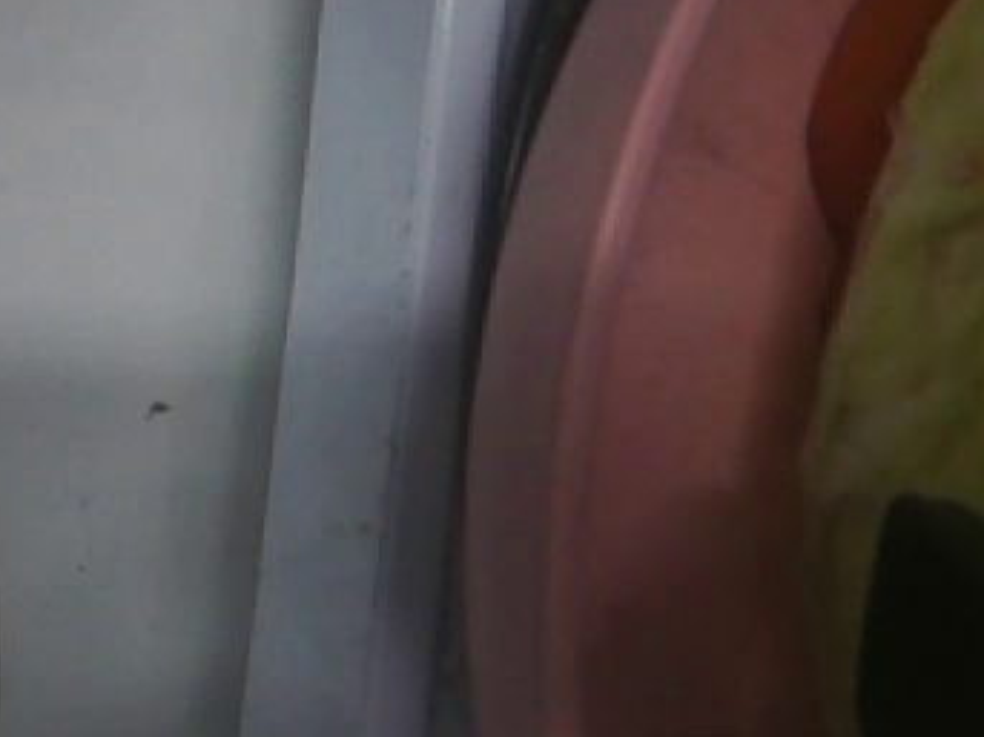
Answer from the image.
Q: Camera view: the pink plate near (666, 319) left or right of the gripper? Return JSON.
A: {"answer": "right"}
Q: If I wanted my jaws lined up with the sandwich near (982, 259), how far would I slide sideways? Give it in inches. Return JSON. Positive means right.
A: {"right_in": 2.3}
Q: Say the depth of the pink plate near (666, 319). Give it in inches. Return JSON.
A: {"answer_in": 6.0}
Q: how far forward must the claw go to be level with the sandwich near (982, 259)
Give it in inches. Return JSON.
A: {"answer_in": 1.4}
